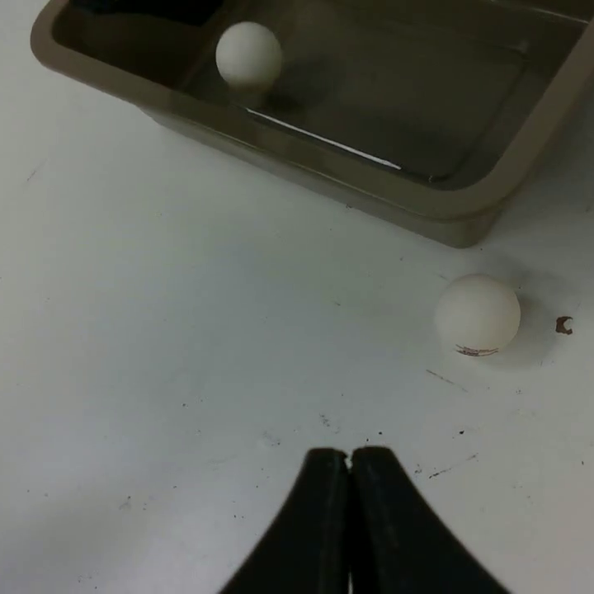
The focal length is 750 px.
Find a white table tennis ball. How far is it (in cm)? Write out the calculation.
Location: (477, 310)
Edges: (438, 302), (517, 329)
Size in pixels = √((517 - 438)² + (329 - 302)²) = 83 px
Real size ≈ 3.9 cm
Depth = focal length · real size / size in pixels = 750 · 3.9 / 83 = 35.2 cm
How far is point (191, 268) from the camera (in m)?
0.45
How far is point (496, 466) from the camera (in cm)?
35.2
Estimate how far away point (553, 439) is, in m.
0.35
